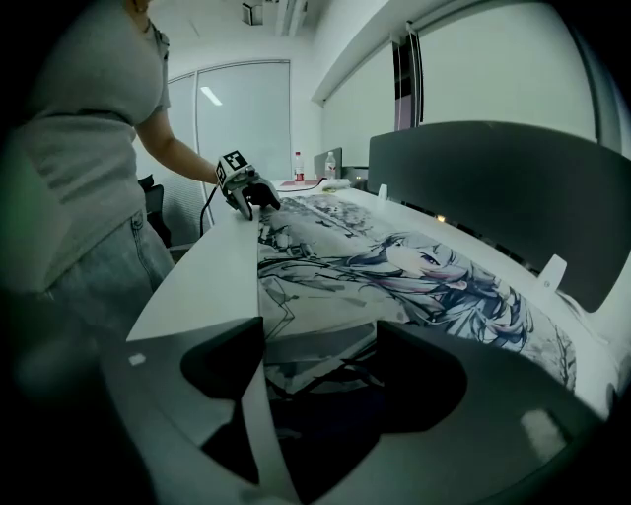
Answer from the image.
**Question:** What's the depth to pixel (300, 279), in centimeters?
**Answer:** The camera is 15.7 centimeters from pixel (300, 279).

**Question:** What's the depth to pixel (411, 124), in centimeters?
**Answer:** The camera is 54.1 centimeters from pixel (411, 124).

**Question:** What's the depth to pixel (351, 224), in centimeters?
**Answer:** The camera is 30.0 centimeters from pixel (351, 224).

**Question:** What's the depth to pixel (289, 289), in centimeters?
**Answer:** The camera is 14.4 centimeters from pixel (289, 289).

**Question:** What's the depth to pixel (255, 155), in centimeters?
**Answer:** The camera is 153.7 centimeters from pixel (255, 155).

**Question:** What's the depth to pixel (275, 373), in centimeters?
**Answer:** The camera is 7.6 centimeters from pixel (275, 373).

